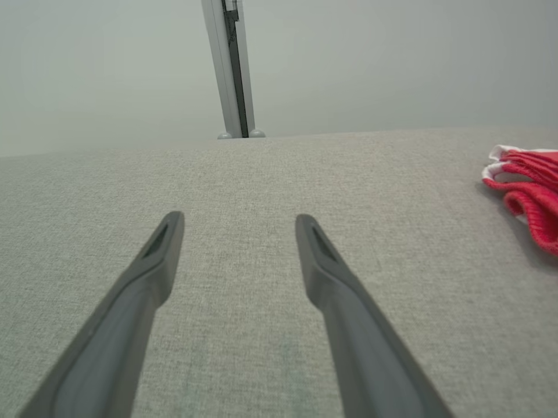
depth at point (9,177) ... 33 centimeters
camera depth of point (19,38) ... 53 centimeters
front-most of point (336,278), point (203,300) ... point (336,278)
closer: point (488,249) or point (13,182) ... point (488,249)
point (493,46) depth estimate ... 55 centimeters
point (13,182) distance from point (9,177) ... 2 centimeters
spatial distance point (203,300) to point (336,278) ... 12 centimeters
